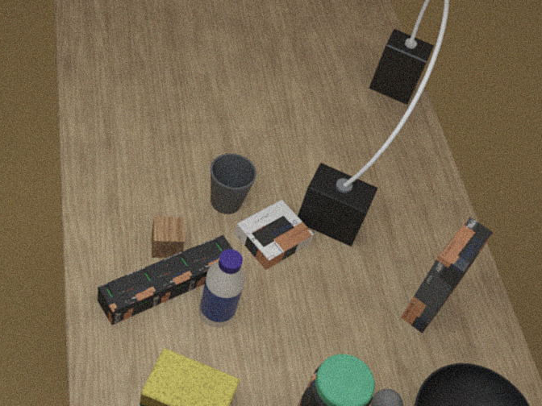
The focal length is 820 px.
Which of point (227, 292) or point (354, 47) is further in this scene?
point (354, 47)

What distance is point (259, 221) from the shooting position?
4.047ft

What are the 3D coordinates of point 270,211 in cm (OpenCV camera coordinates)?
(-0.1, 1.3, 125.0)

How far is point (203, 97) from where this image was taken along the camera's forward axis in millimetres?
1409

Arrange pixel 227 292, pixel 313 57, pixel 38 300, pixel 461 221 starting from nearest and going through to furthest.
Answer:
pixel 227 292 → pixel 461 221 → pixel 313 57 → pixel 38 300

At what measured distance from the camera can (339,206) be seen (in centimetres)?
121.6

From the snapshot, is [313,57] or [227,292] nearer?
[227,292]

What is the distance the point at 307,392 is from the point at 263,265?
0.263 meters

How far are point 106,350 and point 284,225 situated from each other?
1.054 ft

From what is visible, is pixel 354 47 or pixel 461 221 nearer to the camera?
pixel 461 221

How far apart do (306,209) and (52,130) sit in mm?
1153

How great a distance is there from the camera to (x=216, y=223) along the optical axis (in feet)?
4.106

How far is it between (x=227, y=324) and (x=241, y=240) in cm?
14.6

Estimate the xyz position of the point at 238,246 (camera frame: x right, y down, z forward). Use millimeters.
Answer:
(-49, 64, 1234)

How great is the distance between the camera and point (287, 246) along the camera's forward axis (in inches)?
47.87

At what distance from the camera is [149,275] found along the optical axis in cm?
112.9

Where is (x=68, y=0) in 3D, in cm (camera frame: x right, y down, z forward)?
(-36.5, -36.5, 149.4)

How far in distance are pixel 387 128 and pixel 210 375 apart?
0.600 metres

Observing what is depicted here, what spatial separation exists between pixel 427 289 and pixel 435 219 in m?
0.231

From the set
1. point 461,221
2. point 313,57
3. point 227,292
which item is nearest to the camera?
point 227,292

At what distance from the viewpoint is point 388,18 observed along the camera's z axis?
5.388 ft

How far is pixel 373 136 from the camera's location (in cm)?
143.0

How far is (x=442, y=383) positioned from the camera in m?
1.127
